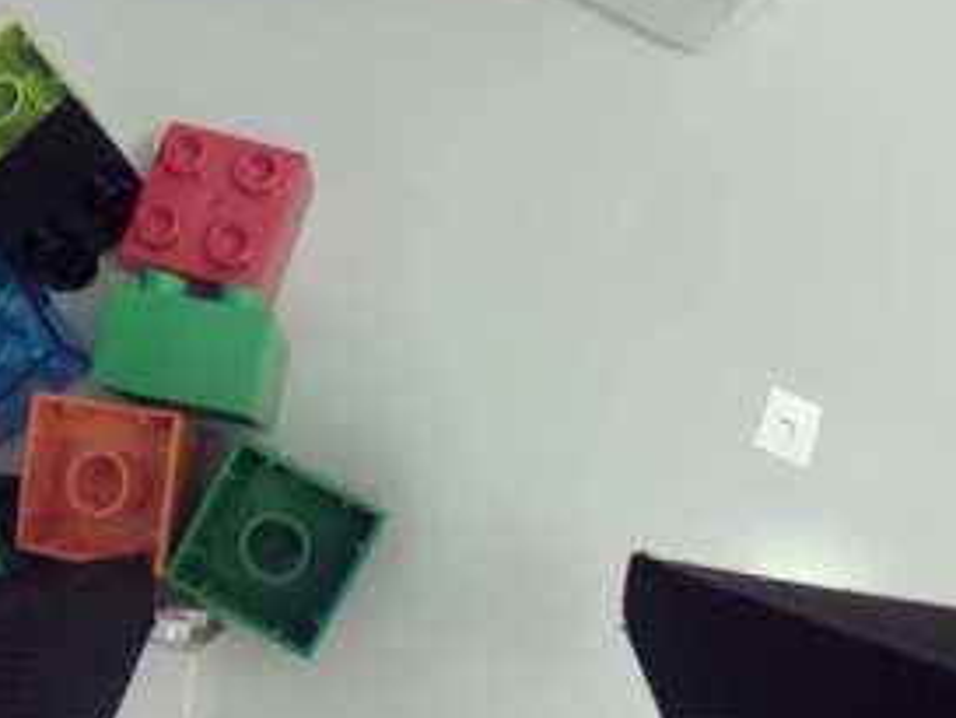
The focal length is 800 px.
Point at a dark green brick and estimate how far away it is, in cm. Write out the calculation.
Location: (278, 541)
Opposite edges: (199, 507), (347, 587)
Size in the image = sqrt((347 - 199)^2 + (587 - 507)^2) = 168 px
Real size: about 3.2 cm
Depth = focal length * real size / size in the image = 800 * 3.2 / 168 = 15.2 cm
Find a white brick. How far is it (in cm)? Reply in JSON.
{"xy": [162, 698], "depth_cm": 13.0}
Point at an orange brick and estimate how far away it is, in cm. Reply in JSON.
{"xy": [99, 474], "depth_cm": 15.0}
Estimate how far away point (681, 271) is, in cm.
17.7
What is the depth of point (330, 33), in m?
0.184
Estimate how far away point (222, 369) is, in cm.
13.9
